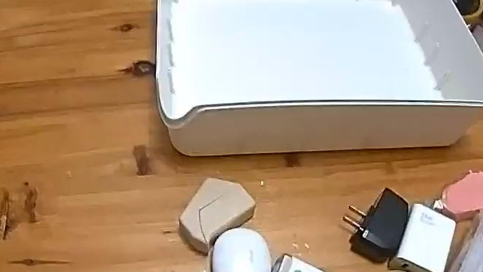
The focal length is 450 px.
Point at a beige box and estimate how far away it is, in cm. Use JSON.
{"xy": [215, 212], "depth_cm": 34.7}
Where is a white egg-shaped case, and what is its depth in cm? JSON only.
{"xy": [242, 261], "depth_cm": 33.0}
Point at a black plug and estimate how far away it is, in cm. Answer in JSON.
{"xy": [380, 225], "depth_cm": 34.5}
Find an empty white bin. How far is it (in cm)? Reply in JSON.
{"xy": [328, 123], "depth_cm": 35.1}
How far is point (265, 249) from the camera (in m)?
0.34
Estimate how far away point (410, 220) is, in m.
0.35
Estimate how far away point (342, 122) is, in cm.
35.0
